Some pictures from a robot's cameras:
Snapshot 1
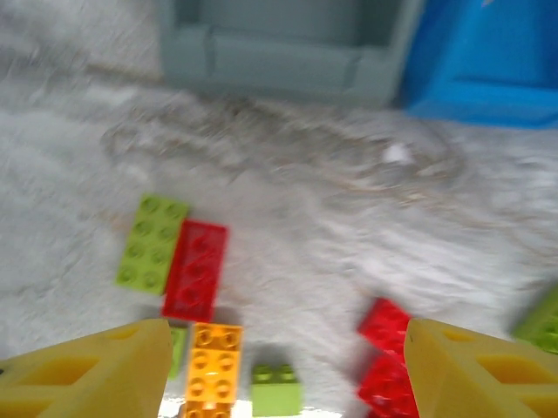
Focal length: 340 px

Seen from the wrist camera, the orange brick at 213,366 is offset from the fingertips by 4.6 centimeters left.
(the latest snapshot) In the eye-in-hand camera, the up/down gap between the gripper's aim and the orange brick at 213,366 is 11.1 centimeters down.
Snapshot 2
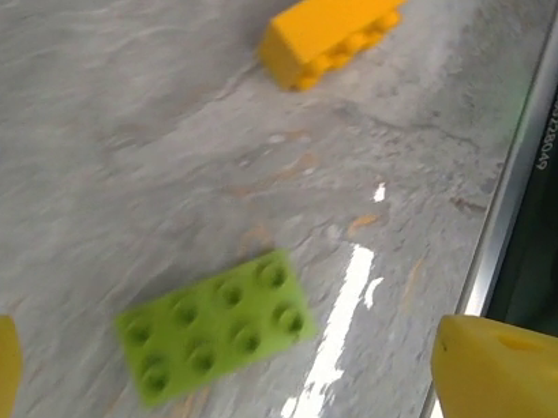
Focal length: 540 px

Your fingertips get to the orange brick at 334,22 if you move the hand 3.7 centimeters right, 3.1 centimeters up and 11.4 centimeters forward.
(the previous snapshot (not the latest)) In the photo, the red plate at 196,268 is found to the left of the gripper.
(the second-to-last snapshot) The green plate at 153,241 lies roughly 15.7 centimeters from the fingertips.
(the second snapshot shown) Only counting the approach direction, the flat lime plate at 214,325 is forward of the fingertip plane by 6.6 centimeters.
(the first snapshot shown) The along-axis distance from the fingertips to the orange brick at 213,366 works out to 8.3 centimeters.
